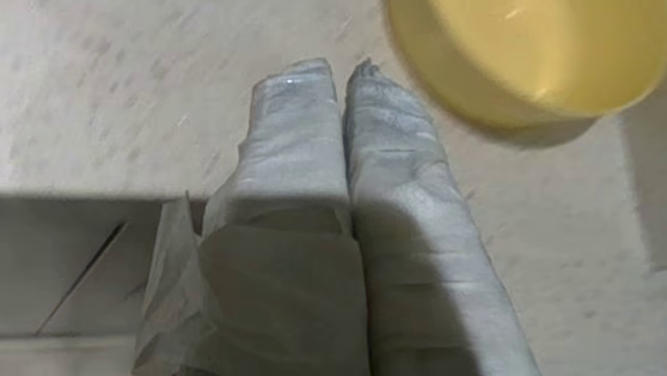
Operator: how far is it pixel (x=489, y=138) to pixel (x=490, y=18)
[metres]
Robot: About 0.061 metres, straight-line.
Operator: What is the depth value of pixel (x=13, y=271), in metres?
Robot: It's about 0.346 metres away.
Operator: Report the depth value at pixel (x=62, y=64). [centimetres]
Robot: 26.3 centimetres or so.
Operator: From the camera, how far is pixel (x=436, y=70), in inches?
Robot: 12.2 inches, roughly.
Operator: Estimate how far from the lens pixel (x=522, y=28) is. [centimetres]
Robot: Estimated at 36.5 centimetres.
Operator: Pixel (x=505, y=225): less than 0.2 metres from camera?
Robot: no
